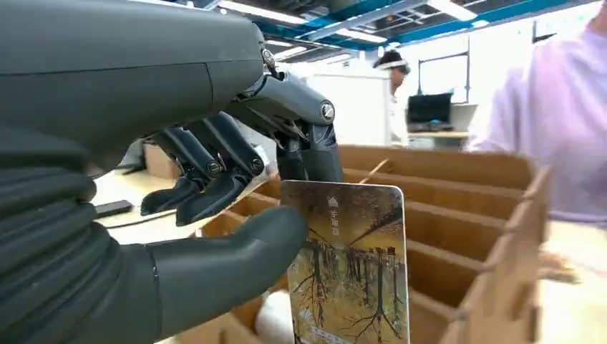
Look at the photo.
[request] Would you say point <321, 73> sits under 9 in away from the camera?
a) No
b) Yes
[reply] a
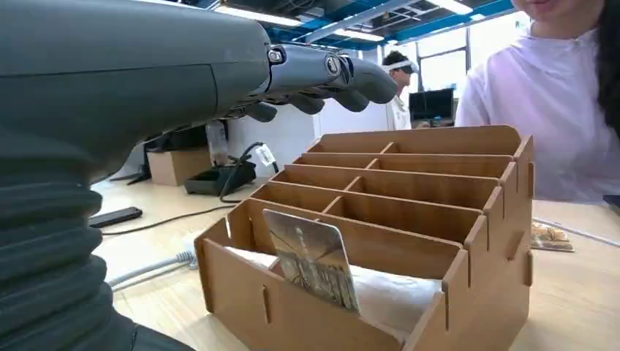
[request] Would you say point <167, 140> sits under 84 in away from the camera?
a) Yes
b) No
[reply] a
